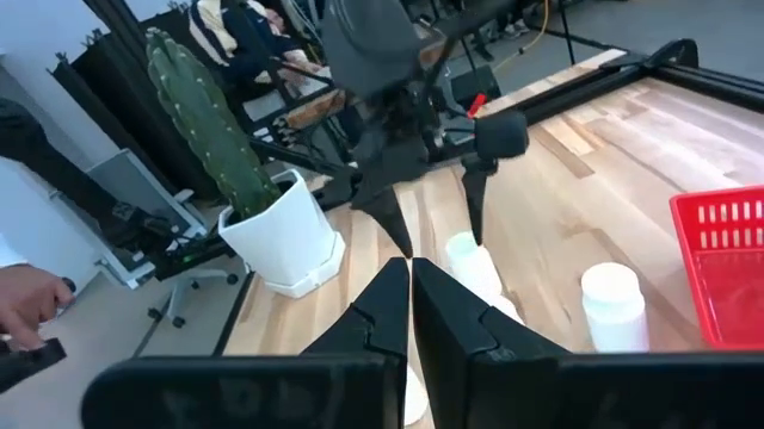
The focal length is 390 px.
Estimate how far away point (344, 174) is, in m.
0.37
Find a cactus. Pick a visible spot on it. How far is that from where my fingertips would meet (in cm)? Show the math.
Where the fingertips would meet: at (417, 278), depth ≈ 10.9 cm
Cactus: at (192, 99), depth ≈ 43.8 cm
Forward = object depth - fingertip depth = 43.8 - 10.9 = 32.9 cm
Right of the fingertips ≈ -22.2 cm
Down from the fingertips ≈ -14.6 cm
Total distance = √(forward² + right² + down²) = √(32.9² + (-22.2)² + (-14.6)²) = 42.3 cm
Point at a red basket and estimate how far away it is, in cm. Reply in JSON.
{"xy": [718, 215], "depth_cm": 31.3}
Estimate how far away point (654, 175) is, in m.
0.44
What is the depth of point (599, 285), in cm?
27.7
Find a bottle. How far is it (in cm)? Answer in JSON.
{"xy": [614, 299], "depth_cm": 26.4}
